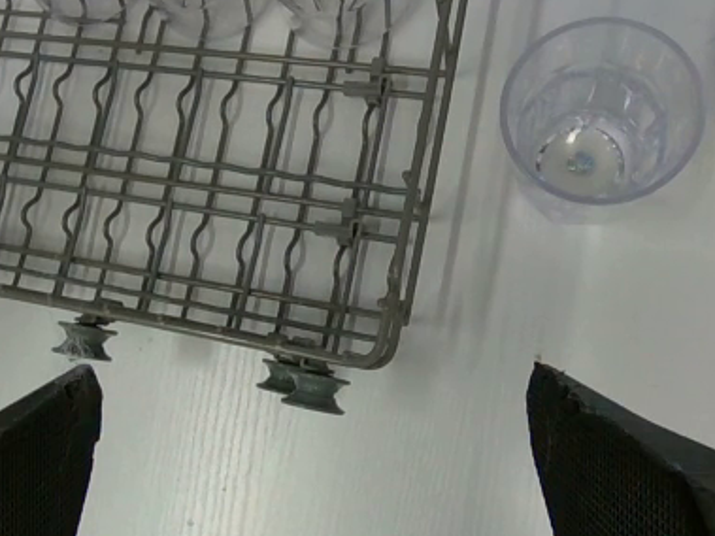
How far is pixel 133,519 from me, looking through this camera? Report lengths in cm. around 42.0 cm
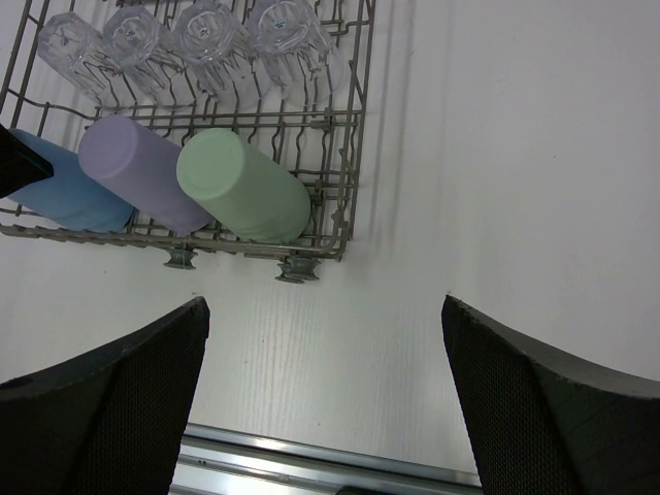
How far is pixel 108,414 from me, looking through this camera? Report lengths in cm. around 8.0 cm
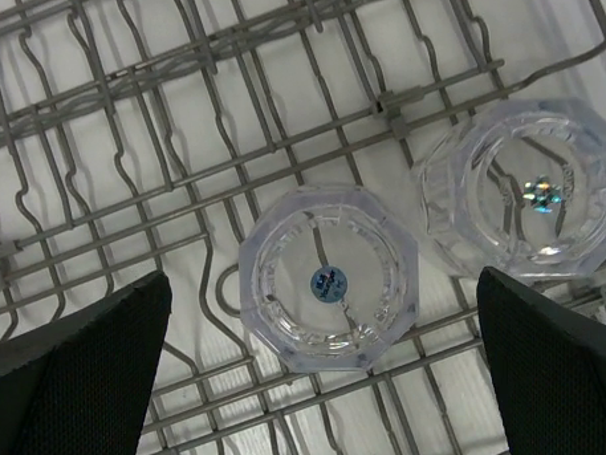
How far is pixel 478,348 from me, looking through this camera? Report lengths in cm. around 26.5 cm
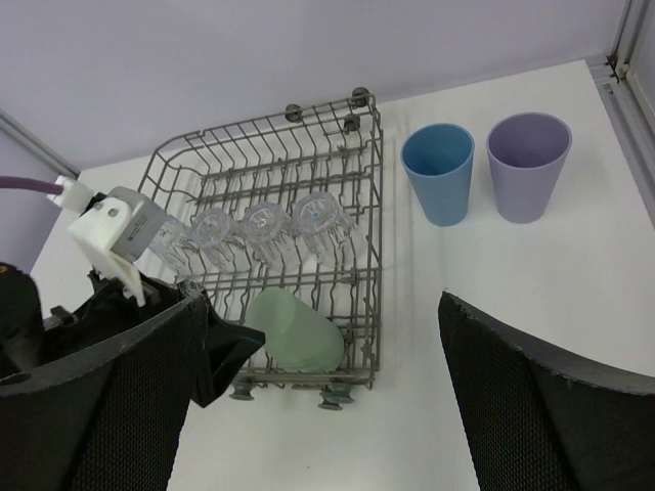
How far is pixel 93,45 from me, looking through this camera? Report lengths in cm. around 69.9 cm
